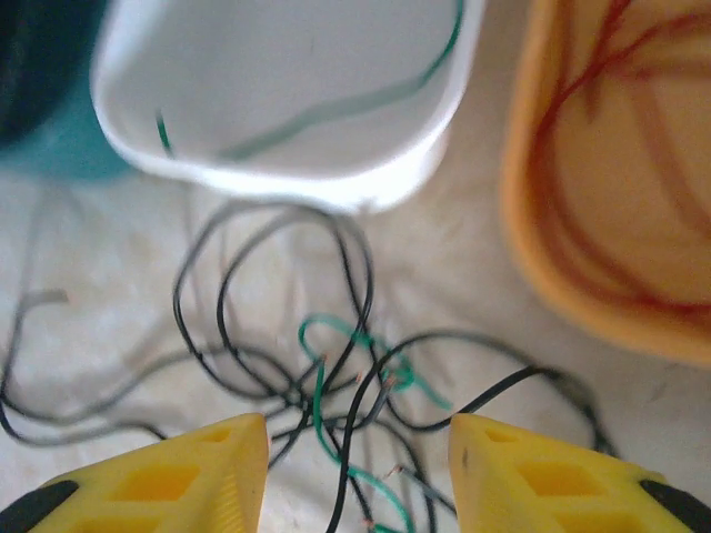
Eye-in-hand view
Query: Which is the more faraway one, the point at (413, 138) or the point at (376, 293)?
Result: The point at (376, 293)
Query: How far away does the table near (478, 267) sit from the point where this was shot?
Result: 20.0 cm
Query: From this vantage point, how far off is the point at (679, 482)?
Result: 16.6 cm
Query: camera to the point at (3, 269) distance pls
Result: 27.2 cm
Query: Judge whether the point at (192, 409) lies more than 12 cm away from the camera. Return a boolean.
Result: True
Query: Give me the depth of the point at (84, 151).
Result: 21.5 cm
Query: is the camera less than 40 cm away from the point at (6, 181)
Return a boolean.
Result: True
